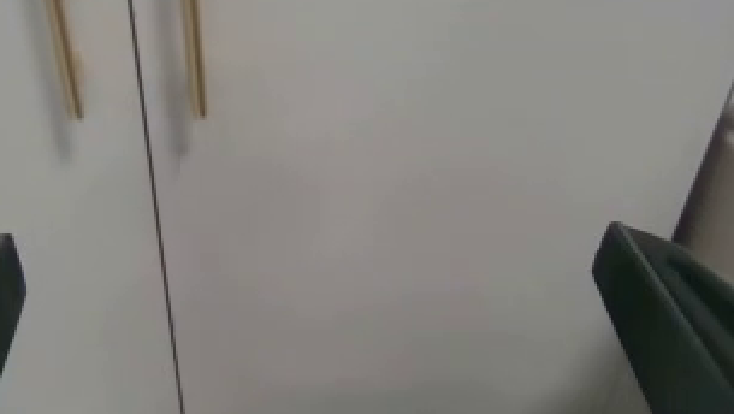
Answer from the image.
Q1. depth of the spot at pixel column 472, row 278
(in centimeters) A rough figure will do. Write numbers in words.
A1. sixty-five centimetres

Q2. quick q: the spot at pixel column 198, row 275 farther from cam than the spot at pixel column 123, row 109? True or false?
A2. true

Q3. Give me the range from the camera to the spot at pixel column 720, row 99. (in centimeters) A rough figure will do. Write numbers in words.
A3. fifty-eight centimetres

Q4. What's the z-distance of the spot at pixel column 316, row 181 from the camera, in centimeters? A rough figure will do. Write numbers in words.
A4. fifty-seven centimetres

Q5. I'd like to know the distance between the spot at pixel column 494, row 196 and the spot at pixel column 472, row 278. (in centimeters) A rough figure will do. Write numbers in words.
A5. eight centimetres

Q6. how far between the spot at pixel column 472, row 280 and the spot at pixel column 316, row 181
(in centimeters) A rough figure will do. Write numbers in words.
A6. sixteen centimetres

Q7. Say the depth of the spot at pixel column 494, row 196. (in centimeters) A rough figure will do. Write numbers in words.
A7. sixty centimetres

